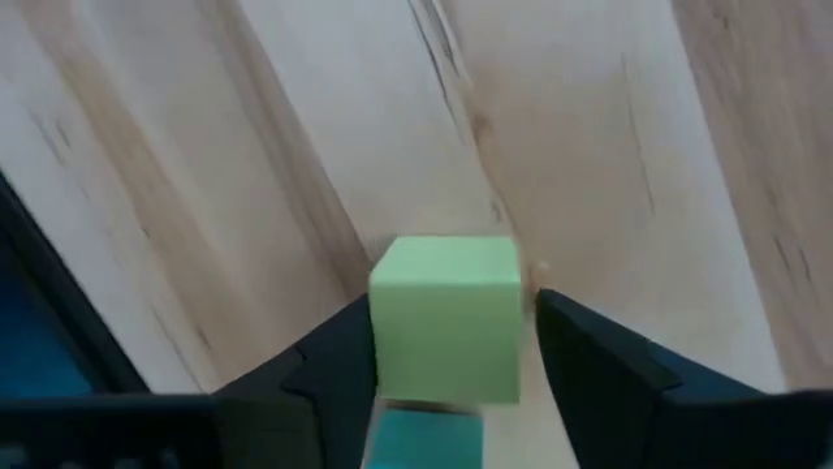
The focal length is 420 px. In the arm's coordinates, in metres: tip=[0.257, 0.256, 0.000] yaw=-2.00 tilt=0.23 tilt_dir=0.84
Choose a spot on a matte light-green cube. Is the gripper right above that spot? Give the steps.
Matte light-green cube: pixel (447, 317)
Spot straight below the gripper: (465, 307)
Gap right in the image ≈ -0.002 m
Gap up in the image ≈ 0.008 m (as if seen from straight overhead; perspective puts the point's pixel below the landing spot)
Image right, in the arm's axes = (cos(yaw), sin(yaw)) = (cos(-2.00), sin(-2.00)) = (-0.416, -0.909)
Image up, in the arm's axes = (-sin(yaw), cos(yaw)) = (0.909, -0.416)
Move = gap right * image right + gap up * image up = -0.002 * (-0.416, -0.909) + 0.008 * (0.909, -0.416) = (0.008, -0.002) m
Target = tip + move = (0.257, 0.256) + (0.008, -0.002) = (0.265, 0.254) m
Length of the move = sqrt(0.008^2 + (-0.002)^2) = 0.008 m
Lined up (within 0.02 m)? 0.008 < 0.02, so yes
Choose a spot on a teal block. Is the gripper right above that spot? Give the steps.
Teal block: pixel (419, 440)
Spot straight below the gripper: (465, 307)
Gap right in the image ≈ -0.010 m
Gap up in the image ≈ -0.040 m
Image right, in the arm's axes = (cos(yaw), sin(yaw)) = (cos(-2.00), sin(-2.00)) = (-0.416, -0.909)
Image up, in the arm's axes = (-sin(yaw), cos(yaw)) = (0.909, -0.416)
Move = gap right * image right + gap up * image up = -0.010 * (-0.416, -0.909) + (-0.040) * (0.909, -0.416) = (-0.032, 0.026) m
Target = tip + move = (0.257, 0.256) + (-0.032, 0.026) = (0.225, 0.282) m
Length of the move = sqrt((-0.032)^2 + 0.026^2) = 0.041 m
Lined up (within 0.02 m)? 0.041 >= 0.02, so no
